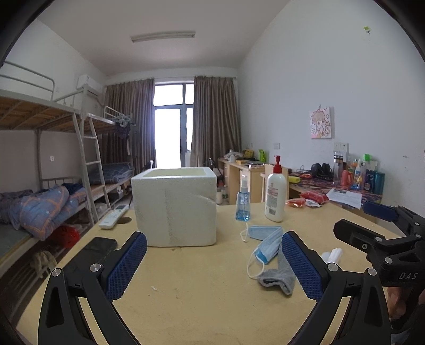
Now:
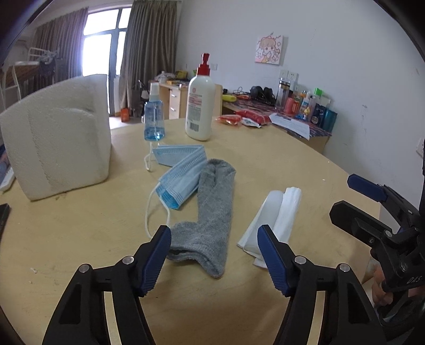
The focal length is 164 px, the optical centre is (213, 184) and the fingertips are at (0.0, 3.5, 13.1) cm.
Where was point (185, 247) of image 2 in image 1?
[274, 278]
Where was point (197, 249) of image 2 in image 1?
[280, 279]
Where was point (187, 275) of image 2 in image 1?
[271, 295]
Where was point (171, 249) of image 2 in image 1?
[265, 280]
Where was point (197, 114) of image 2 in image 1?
[274, 203]
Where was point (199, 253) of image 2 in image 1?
[281, 281]
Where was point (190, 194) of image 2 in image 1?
[273, 255]
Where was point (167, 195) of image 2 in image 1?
[261, 255]
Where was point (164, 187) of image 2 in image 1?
[260, 250]
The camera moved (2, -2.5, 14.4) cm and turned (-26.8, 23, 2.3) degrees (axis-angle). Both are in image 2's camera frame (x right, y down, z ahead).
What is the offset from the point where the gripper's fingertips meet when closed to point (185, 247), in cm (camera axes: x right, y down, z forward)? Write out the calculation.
In image 1: (274, 278)
Lens distortion: too large to triangulate
Depth ≈ 12.8 cm
Right of the camera ≈ -2.4 cm
Down from the camera ≈ 5.2 cm
From the fingertips = (right, down, depth) − fingertips = (-2.4, 5.2, 12.8) − (0.0, 3.5, 13.1) = (-2.4, 1.7, -0.3) cm
If I closed now, would that point be between the fingertips? maybe
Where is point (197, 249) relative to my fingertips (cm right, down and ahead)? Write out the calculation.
In image 1: (280, 279)
Lens distortion: too large to triangulate
Depth ≈ 12.9 cm
Right of the camera ≈ -1.3 cm
Down from the camera ≈ 5.4 cm
From the fingertips = (right, down, depth) − fingertips = (-1.3, 5.4, 12.9) − (0.0, 3.5, 13.1) = (-1.3, 1.9, -0.2) cm
If I closed now, would that point be between the fingertips? maybe
